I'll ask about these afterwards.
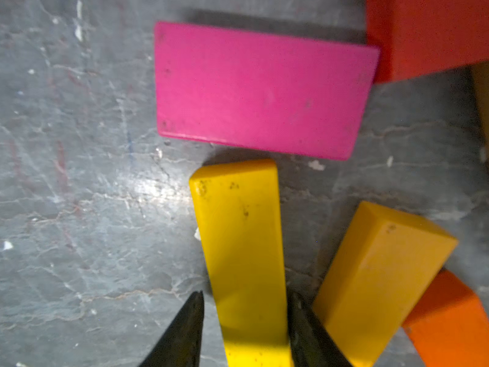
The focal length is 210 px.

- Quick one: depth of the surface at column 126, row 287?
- 10.8 centimetres
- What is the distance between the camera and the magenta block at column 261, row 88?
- 6.0 centimetres
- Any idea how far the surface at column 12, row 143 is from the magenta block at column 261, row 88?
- 10.3 centimetres
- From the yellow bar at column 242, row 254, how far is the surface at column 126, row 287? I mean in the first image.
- 7.2 centimetres
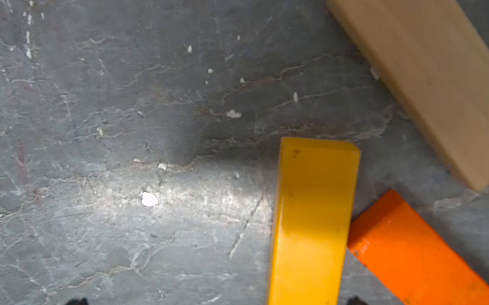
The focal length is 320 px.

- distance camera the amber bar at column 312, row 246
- 13.8 centimetres
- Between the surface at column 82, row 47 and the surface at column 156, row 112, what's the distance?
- 4.1 centimetres
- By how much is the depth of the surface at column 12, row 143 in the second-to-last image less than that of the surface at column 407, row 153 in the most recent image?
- 5.4 centimetres
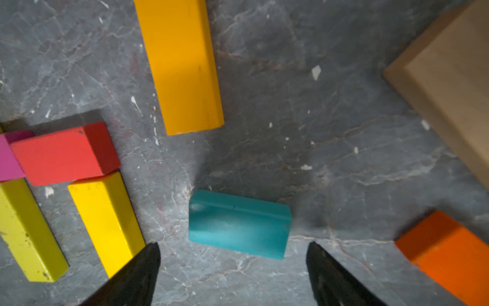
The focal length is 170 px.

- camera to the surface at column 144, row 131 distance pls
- 10.9 centimetres
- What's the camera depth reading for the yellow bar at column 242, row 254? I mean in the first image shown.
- 7.6 centimetres
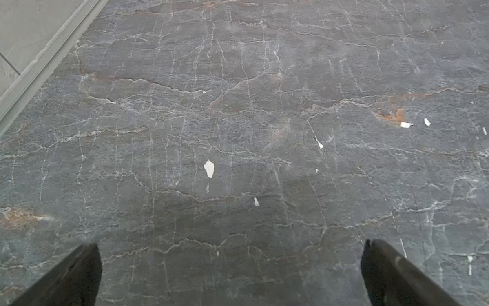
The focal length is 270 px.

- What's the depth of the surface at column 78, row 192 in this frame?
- 16.6 centimetres
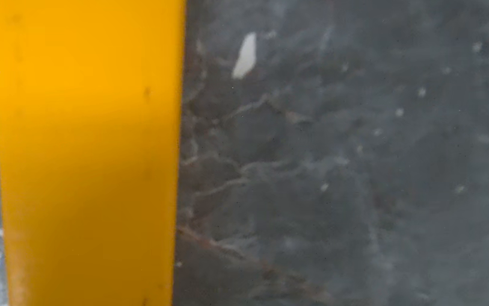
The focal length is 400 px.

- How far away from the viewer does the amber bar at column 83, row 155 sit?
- 6.2 centimetres
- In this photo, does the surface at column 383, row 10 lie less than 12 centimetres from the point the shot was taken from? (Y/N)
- Y
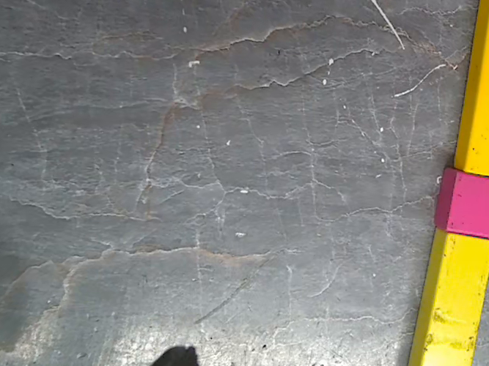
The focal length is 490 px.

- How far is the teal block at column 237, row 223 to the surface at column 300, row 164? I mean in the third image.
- 4.9 centimetres
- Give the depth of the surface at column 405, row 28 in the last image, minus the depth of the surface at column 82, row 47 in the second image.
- 10.1 centimetres
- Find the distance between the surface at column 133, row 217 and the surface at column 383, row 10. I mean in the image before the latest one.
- 5.5 centimetres
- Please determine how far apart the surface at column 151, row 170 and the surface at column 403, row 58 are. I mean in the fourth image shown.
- 19.9 centimetres
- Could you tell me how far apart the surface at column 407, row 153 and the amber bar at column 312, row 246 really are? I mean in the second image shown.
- 5.5 centimetres
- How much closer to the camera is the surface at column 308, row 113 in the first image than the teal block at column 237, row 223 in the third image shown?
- 4.0 centimetres
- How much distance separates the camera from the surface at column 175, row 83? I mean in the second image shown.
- 13.5 centimetres
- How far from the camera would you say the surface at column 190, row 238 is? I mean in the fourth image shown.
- 15.5 centimetres
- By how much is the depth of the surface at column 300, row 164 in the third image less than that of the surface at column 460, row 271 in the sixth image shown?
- 13.7 centimetres
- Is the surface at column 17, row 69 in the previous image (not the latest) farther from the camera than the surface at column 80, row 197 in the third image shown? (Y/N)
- N
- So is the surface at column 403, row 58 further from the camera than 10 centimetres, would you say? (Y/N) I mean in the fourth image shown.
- Y
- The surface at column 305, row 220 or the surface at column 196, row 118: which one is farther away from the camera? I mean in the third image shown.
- The surface at column 305, row 220
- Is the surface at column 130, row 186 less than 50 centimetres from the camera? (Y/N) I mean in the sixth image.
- Y
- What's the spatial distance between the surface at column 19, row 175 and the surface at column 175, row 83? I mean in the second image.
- 8.9 centimetres
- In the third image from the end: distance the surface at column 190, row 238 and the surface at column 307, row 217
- 6.5 centimetres
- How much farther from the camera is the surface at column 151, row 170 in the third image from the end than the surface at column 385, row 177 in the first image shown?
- 9.4 centimetres
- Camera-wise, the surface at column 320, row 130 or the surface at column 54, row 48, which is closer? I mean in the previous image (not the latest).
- The surface at column 54, row 48
